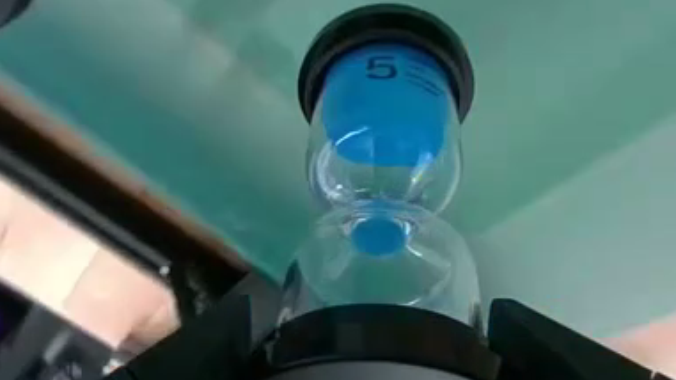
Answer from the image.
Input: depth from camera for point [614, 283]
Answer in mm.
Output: About 237 mm.
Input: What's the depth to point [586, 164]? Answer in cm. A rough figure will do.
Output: I'd estimate 21 cm.
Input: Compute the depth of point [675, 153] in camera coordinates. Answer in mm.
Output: The camera is 198 mm from point [675, 153].
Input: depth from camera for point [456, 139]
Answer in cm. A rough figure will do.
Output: 13 cm, roughly.
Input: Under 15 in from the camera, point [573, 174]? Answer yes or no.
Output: yes
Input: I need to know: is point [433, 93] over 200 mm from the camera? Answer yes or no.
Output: no
